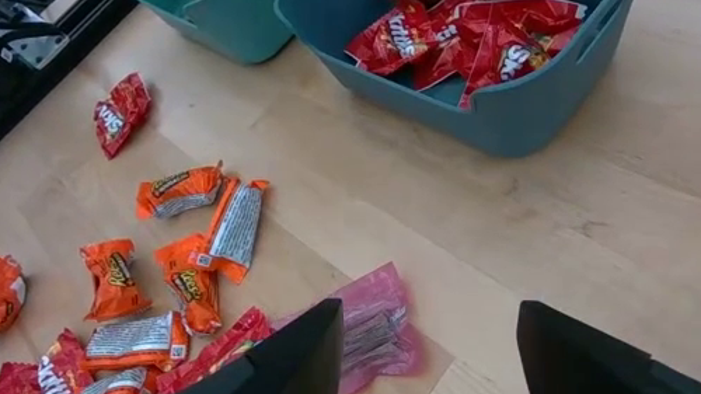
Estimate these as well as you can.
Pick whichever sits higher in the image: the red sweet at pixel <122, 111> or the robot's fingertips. the red sweet at pixel <122, 111>
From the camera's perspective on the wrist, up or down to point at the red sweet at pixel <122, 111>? up
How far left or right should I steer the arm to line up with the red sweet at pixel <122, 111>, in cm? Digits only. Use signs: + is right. -26.2
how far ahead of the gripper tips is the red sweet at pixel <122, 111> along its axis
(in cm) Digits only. 33.8
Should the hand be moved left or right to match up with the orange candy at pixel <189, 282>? left
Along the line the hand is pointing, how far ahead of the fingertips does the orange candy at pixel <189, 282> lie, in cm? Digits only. 17.2
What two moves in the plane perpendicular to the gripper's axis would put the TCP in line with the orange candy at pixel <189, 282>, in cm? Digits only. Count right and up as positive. -14.3, -7.8
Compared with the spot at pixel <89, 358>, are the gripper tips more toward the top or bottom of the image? top
